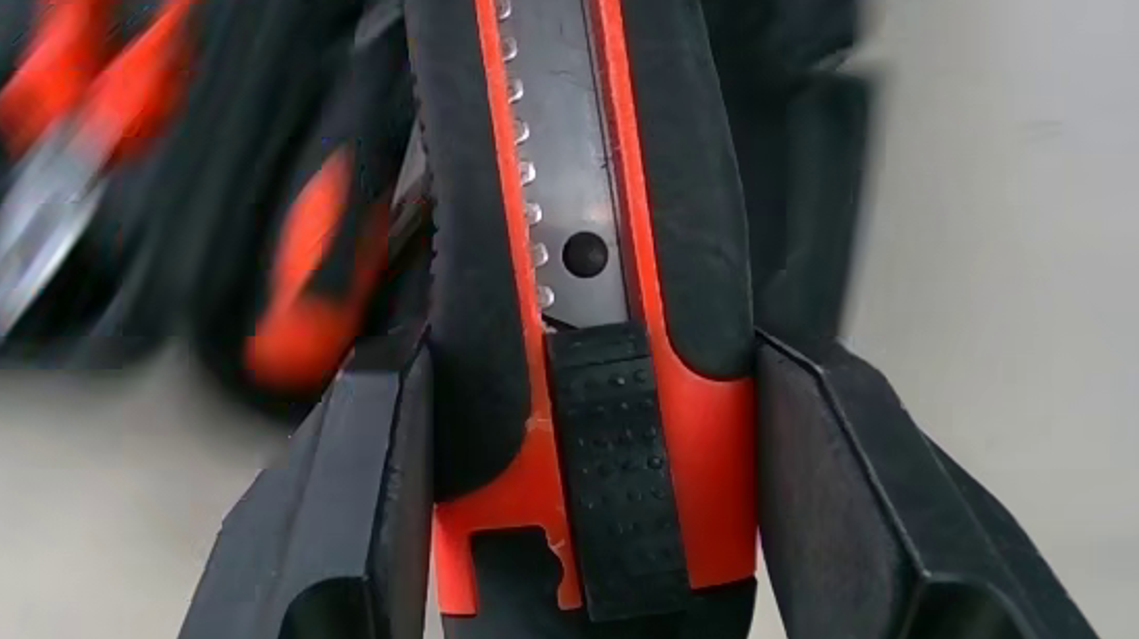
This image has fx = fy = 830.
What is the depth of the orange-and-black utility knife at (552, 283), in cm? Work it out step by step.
Physical size ~ 3.8 cm
Edge pixels: (432, 291), (747, 271)
Apparent size = sqrt((747 - 432)**2 + (291 - 271)**2) = 316 px
Distance from the camera = focal length * physical size / apparent size = 830 * 3.8 / 316 = 10.0 cm
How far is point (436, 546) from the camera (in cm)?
9.9
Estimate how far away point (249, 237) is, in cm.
18.5
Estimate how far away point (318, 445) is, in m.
0.07
